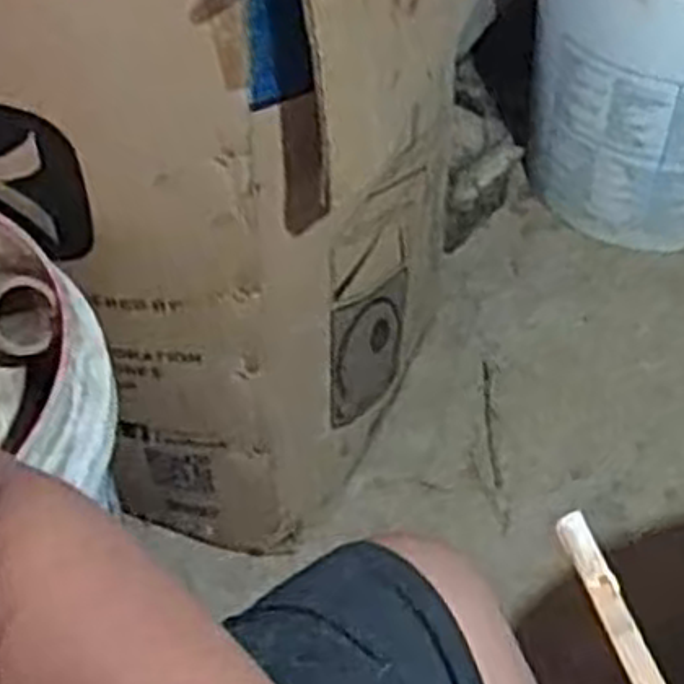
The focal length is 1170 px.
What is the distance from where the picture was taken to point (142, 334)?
100.4cm

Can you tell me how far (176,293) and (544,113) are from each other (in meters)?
0.724

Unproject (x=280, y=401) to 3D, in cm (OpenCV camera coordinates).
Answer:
(-5.5, 5.5, 107.7)

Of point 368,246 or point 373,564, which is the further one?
point 368,246

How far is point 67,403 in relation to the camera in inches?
31.01

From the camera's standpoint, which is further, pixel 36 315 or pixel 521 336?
pixel 521 336

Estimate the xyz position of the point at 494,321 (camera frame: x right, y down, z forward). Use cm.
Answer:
(19.7, -2.6, 149.9)

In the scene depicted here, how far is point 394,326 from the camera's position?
1201mm

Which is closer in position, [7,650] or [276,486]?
[7,650]

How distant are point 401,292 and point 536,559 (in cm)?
32.6

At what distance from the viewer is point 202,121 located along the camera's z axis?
85.4 centimetres

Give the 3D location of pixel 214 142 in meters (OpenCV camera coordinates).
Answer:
(-0.092, -0.145, 0.869)

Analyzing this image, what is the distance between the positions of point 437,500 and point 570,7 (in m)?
0.603

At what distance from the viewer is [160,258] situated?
94.9cm

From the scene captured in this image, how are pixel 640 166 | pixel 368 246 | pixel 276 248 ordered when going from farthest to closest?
pixel 640 166, pixel 368 246, pixel 276 248

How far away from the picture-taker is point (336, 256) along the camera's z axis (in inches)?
39.15

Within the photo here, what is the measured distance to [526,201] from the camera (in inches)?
65.25

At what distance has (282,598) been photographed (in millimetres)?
684

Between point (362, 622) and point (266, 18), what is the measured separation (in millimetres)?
397

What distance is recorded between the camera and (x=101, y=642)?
0.352 metres

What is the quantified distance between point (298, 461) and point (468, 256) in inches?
20.61

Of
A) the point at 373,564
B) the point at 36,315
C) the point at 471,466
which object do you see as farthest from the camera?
the point at 471,466

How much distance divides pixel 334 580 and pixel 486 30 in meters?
1.180
